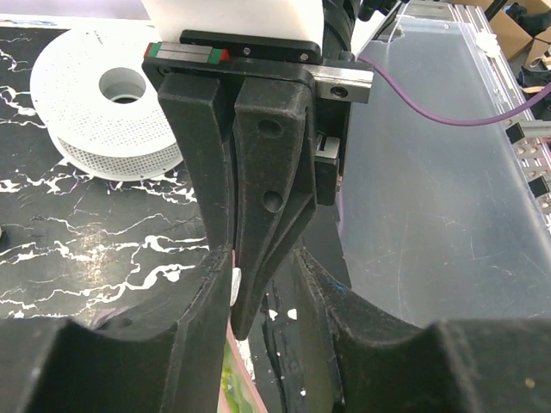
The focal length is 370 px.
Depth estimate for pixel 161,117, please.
Looks like 44.4 centimeters.

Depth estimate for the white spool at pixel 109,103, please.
Looks like 43.3 centimeters.

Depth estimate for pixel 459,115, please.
Looks like 67.8 centimeters.

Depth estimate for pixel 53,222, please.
Looks like 42.9 centimeters.

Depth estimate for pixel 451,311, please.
Looks like 52.6 centimeters.

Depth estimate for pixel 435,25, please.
Looks like 75.9 centimeters.

